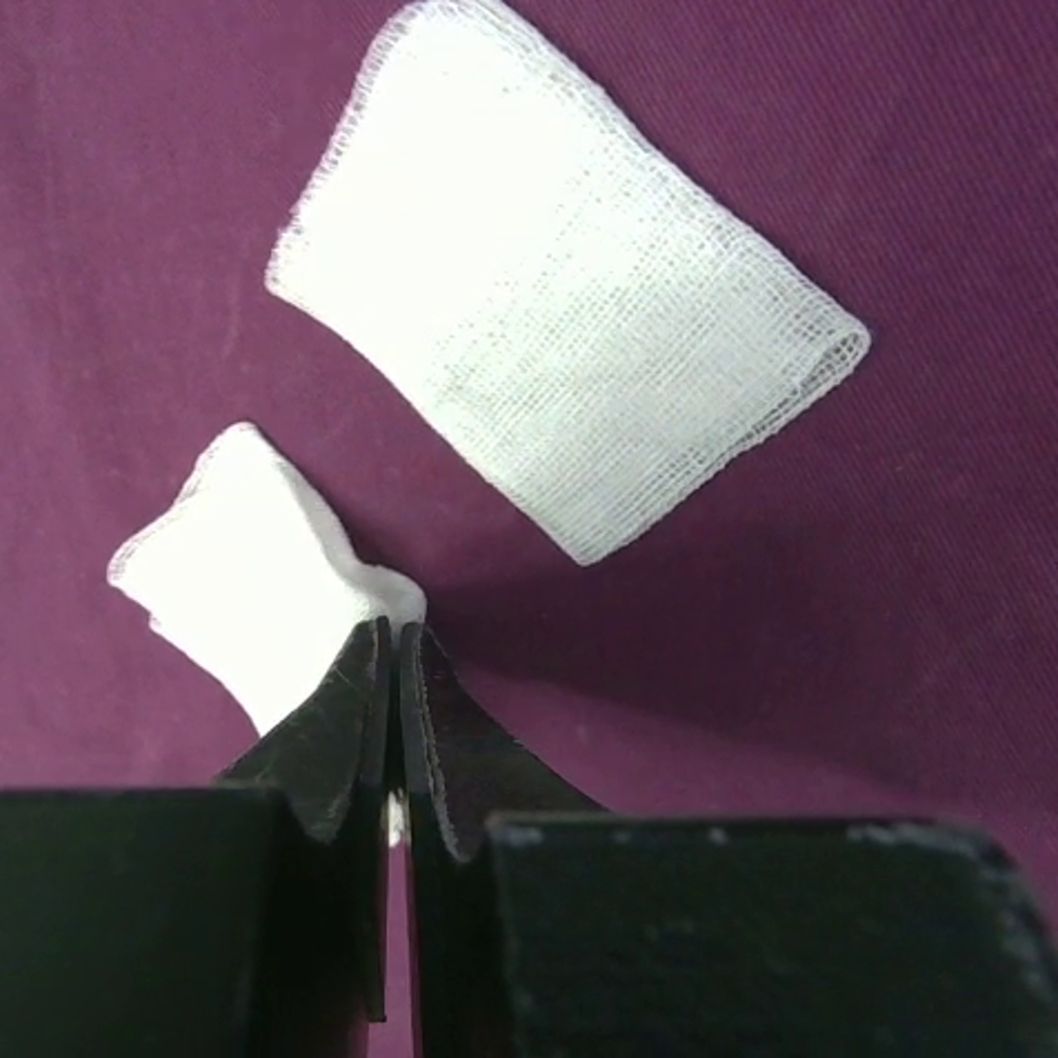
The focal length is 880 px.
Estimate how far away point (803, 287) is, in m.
0.099
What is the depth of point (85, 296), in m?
0.155
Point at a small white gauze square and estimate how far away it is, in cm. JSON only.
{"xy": [596, 334], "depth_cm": 11.4}
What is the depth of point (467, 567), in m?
0.143
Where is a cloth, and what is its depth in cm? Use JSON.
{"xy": [250, 579], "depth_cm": 16.1}
